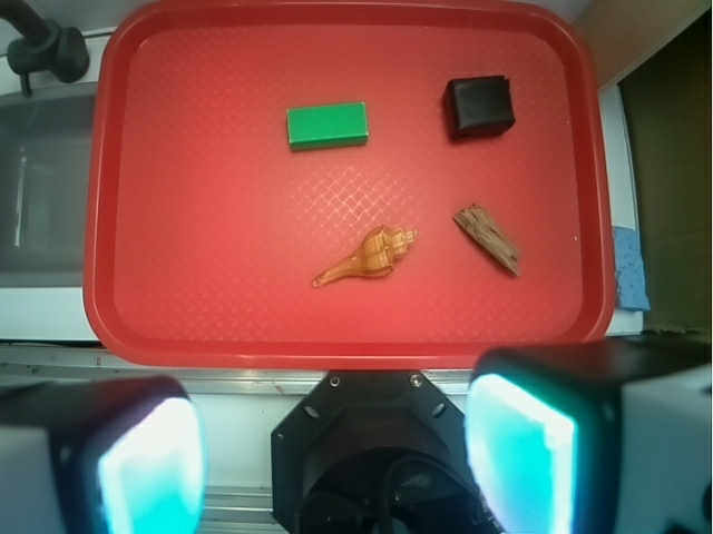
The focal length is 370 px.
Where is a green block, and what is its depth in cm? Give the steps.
Pixel: (325, 125)
Edge pixels: (287, 129), (367, 122)
Size in the image = sqrt((367 - 287)^2 + (129 - 122)^2) = 80 px
Real size: about 6.2 cm
Distance from the camera = focal length * real size / size in the image = 370 * 6.2 / 80 = 28.7 cm
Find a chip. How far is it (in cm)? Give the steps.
Pixel: (487, 238)
Edge pixels: (462, 209), (518, 265)
Size in the image = sqrt((518 - 462)^2 + (265 - 209)^2) = 79 px
Real size: about 6.2 cm
Distance from the camera = focal length * real size / size in the image = 370 * 6.2 / 79 = 29.0 cm
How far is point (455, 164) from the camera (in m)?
0.29
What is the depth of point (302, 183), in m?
0.29
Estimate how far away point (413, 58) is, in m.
0.30
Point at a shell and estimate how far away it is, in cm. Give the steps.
Pixel: (368, 256)
Edge pixels: (357, 249), (380, 276)
Size in the image = sqrt((380 - 357)^2 + (276 - 249)^2) = 35 px
Real size: about 2.7 cm
Distance from the camera = focal length * real size / size in the image = 370 * 2.7 / 35 = 28.5 cm
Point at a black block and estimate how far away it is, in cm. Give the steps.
Pixel: (479, 106)
Edge pixels: (446, 110), (512, 103)
Size in the image = sqrt((512 - 446)^2 + (110 - 103)^2) = 66 px
Real size: about 5.0 cm
Distance from the camera = focal length * real size / size in the image = 370 * 5.0 / 66 = 28.0 cm
